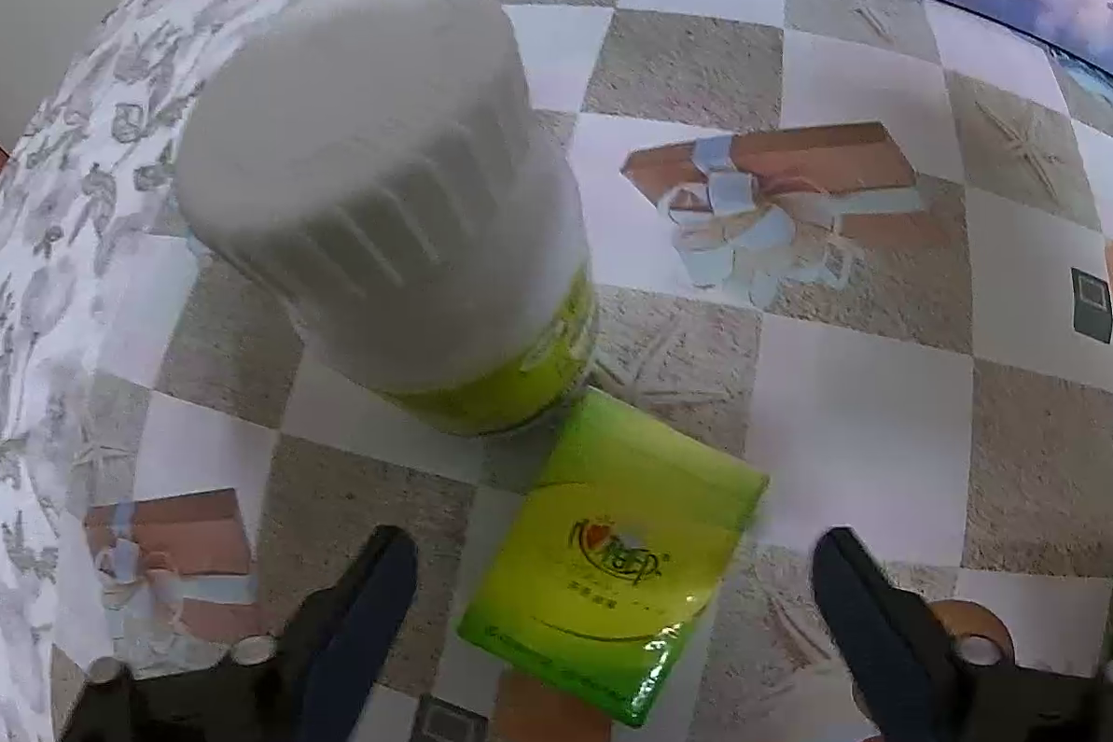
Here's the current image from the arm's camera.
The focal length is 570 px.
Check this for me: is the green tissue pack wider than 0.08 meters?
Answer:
no
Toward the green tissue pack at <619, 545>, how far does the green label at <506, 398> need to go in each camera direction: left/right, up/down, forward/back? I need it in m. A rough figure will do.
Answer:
right: 0.02, down: 0.03, forward: 0.01
